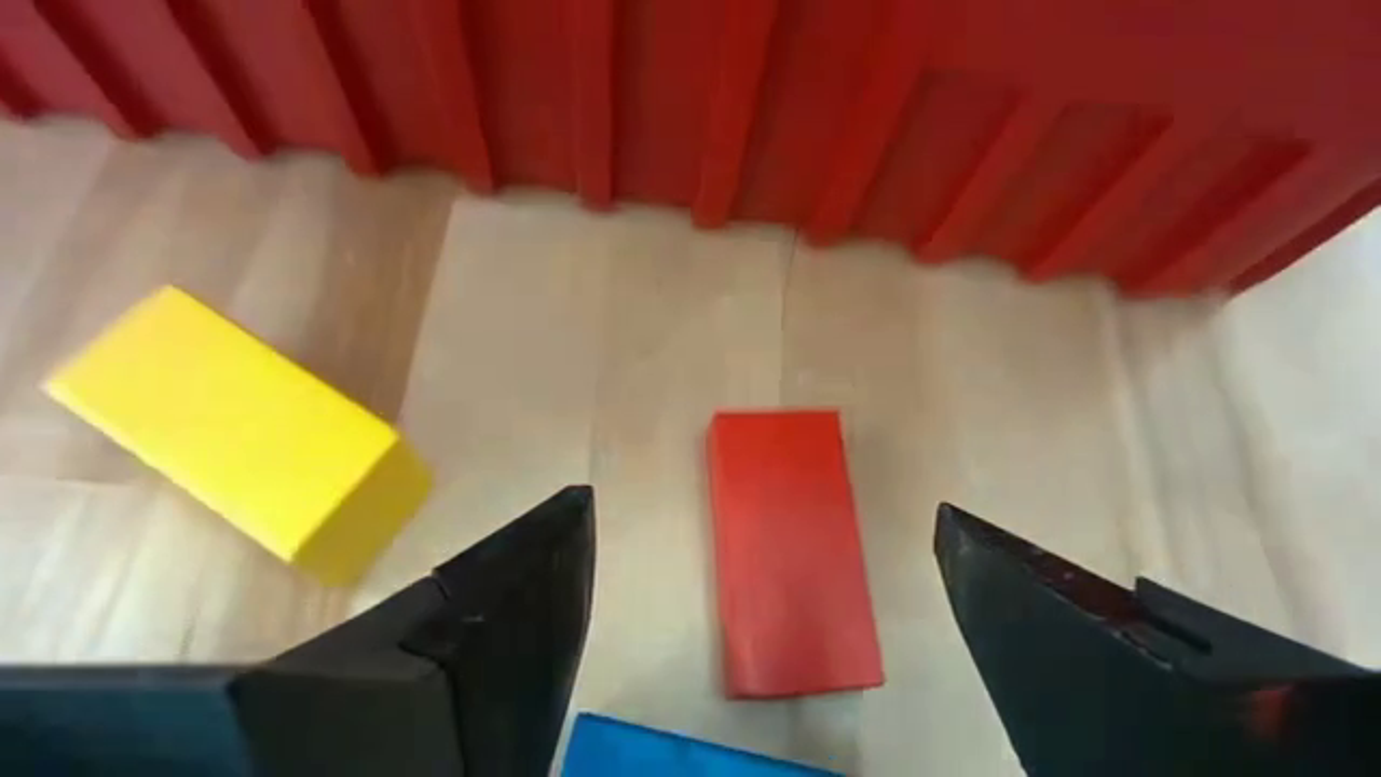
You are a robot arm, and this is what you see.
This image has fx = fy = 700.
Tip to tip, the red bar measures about 6.1 cm.
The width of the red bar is 3.1 cm.
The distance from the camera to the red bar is 14.8 cm.
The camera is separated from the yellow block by 13.1 cm.
